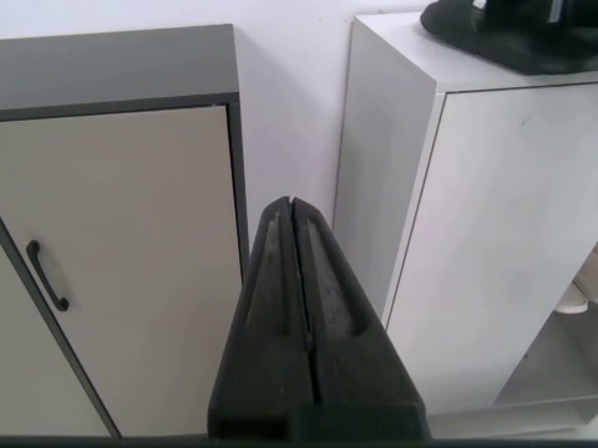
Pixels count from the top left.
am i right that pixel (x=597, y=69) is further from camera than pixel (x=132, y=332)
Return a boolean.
false

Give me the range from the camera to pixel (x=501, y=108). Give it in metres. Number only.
0.436

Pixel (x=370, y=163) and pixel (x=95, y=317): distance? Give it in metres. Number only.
0.453

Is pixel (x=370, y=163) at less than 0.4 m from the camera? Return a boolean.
false

